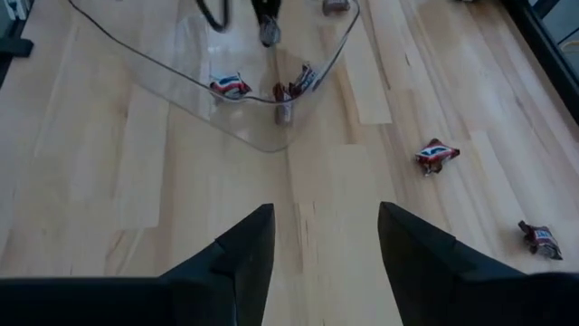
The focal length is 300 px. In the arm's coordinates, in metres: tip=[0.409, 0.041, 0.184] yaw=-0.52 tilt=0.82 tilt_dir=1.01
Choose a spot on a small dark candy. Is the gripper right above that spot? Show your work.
Small dark candy: at (539, 240)
Spot straight below the gripper: (295, 273)
Error right in the image ≈ 0.242 m
Error up in the image ≈ 0.032 m
Image right, in the arm's axes = (cos(yaw), sin(yaw)) = (cos(-0.52), sin(-0.52)) = (0.868, -0.497)
Image up, in the arm's axes = (-sin(yaw), cos(yaw)) = (0.497, 0.868)
Move = error right × image right + error up × image up = 0.242 × (0.868, -0.497) + 0.032 × (0.497, 0.868) = (0.226, -0.092) m
New position = tip + move = (0.409, 0.041) + (0.226, -0.092) = (0.635, -0.051) m
Distance to move = √(0.226² + (-0.092)²) = 0.244 m
Lined up (within 0.02 m)? 0.244 ≥ 0.02, so no
